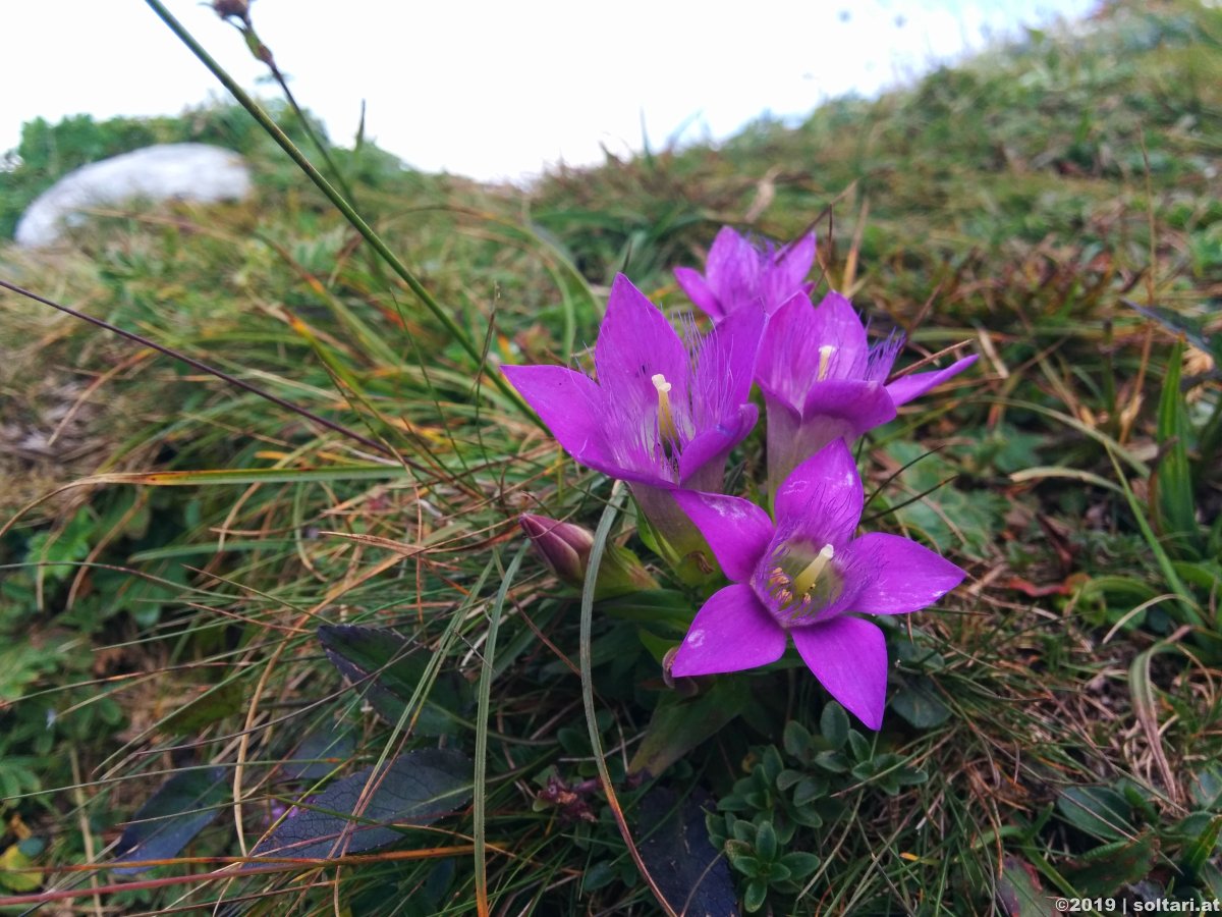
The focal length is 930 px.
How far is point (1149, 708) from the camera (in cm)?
15.5
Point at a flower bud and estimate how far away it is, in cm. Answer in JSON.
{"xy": [576, 557], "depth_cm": 13.2}
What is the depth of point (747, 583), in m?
0.121
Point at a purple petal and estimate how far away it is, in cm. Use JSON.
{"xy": [637, 348], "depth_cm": 12.9}
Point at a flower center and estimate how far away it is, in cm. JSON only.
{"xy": [800, 585], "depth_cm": 12.1}
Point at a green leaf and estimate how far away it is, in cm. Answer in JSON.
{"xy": [374, 807], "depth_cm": 13.3}
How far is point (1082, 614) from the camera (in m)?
0.169
